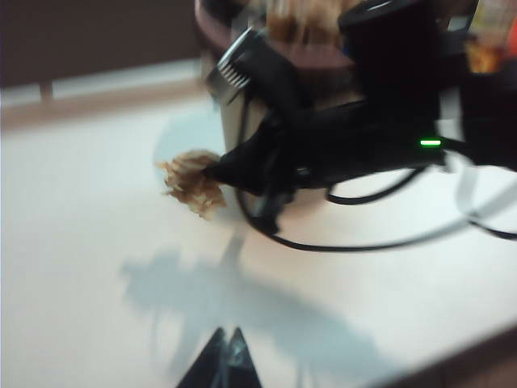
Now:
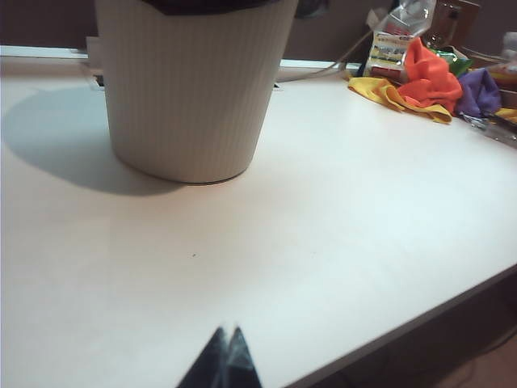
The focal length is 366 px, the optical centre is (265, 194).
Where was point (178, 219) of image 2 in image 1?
[281, 242]
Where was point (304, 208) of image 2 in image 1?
[381, 228]
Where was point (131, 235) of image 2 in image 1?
[249, 257]
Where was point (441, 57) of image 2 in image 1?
out of view
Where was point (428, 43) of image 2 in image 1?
out of view
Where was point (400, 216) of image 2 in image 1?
[471, 232]
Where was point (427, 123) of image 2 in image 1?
out of view
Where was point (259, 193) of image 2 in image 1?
[343, 213]
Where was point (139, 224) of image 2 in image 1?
[254, 247]
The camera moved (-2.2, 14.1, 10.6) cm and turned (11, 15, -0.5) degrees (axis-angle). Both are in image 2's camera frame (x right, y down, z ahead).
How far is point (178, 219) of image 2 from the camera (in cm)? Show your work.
In image 1: (281, 242)
Lens distortion: small
Without the rotation = (281, 242) rotated by (-11, -15, 0.5) degrees = (181, 318)
Disparity in y = 318 - 219 = 99 px
Pixels from centre = 318 - 194 = 124 px
Depth = (focal length × move down - pixels from centre × move ahead) / disparity = (366 × 14.1 - 124 × 10.6) / 99 = (5160.6 - 1314.4) / 99 = 3846.2 / 99 = 38.9 cm
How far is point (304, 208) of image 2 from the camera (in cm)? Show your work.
In image 1: (381, 228)
Lens distortion: small
Without the rotation = (381, 228) rotated by (-11, -15, 0.5) degrees = (283, 299)
Disparity in y = 299 - 208 = 91 px
Pixels from centre = 299 - 194 = 105 px
Depth = (focal length × move down - pixels from centre × move ahead) / disparity = (366 × 14.1 - 105 × 10.6) / 91 = (5160.6 - 1113) / 91 = 4047.6 / 91 = 44.5 cm
